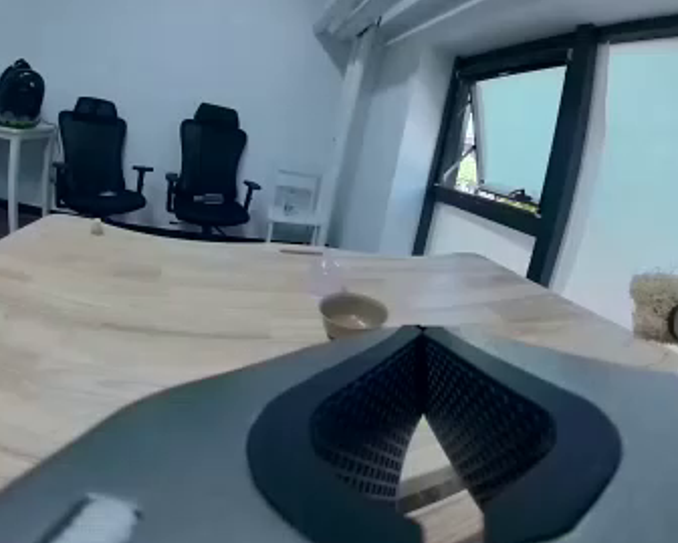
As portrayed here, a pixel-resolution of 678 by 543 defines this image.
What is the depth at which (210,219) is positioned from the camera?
2118mm

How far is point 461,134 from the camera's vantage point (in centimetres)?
172.3

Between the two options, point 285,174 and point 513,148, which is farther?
point 285,174

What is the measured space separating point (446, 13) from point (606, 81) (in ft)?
3.418

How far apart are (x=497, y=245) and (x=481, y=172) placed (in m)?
0.637

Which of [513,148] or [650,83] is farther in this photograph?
[513,148]

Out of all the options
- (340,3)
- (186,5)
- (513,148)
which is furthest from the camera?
(186,5)

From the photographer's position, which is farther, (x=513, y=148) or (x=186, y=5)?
(x=186, y=5)

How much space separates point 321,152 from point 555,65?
2049 millimetres

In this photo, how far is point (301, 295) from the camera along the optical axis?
654 mm

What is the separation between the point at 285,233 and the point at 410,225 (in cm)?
124.5

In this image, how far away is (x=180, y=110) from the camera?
2.186m

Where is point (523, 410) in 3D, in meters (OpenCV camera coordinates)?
(0.040, 0.035, 0.063)

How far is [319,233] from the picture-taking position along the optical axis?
252.0 cm

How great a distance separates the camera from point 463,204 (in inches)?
63.29

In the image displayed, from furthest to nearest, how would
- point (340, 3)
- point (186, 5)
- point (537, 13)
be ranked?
point (186, 5) > point (340, 3) > point (537, 13)

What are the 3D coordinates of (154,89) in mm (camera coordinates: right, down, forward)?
(-1545, -1287, 2064)

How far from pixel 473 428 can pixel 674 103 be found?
1.299 metres

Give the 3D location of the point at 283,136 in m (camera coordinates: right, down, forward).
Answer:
(-0.518, -1.121, 2.486)

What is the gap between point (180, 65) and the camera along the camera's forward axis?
2036 millimetres

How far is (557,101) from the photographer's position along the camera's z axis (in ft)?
3.419

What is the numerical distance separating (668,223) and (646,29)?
2.509 ft

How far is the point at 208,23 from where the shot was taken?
193.8cm
